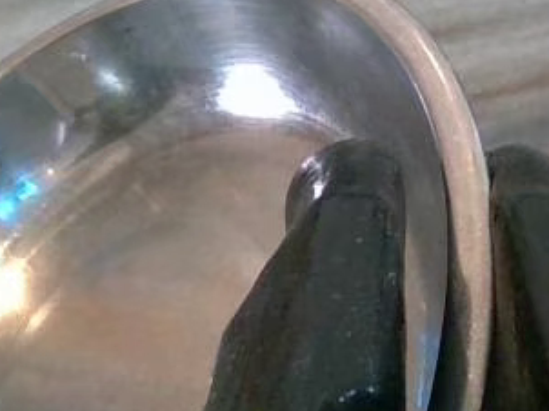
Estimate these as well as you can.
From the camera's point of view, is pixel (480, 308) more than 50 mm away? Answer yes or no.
yes
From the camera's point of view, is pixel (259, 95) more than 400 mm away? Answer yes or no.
no
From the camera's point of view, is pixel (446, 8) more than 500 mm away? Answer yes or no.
no
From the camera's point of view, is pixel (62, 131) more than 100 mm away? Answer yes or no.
yes
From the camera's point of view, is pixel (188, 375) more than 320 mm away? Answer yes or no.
no
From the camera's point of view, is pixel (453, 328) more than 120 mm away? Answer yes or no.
no
